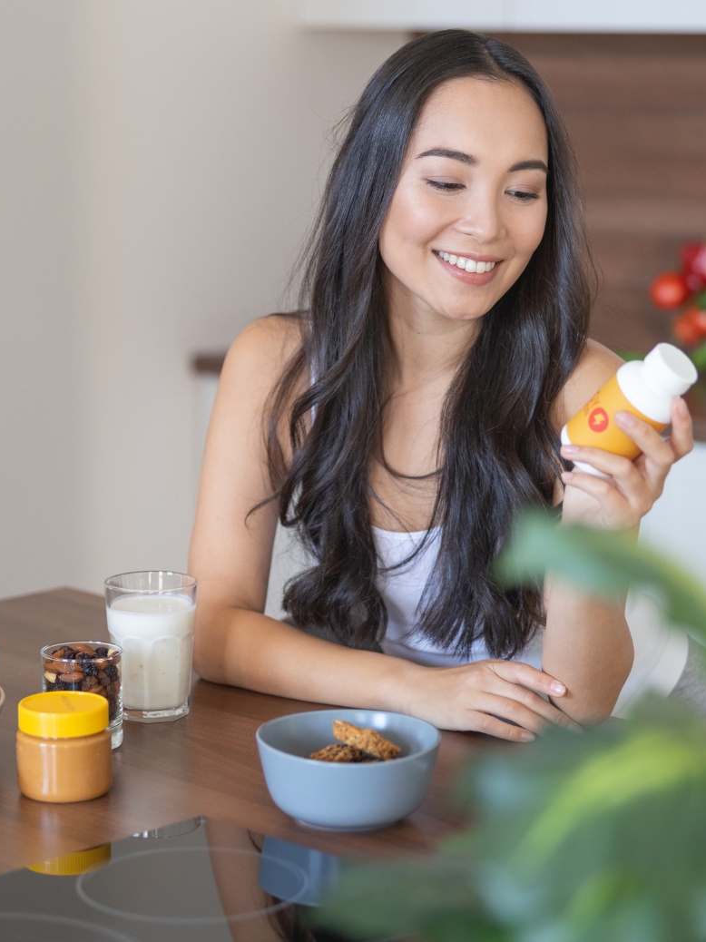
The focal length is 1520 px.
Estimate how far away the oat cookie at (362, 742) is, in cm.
103.6
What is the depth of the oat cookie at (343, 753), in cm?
102.8
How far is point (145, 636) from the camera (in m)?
1.247
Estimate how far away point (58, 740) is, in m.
1.062
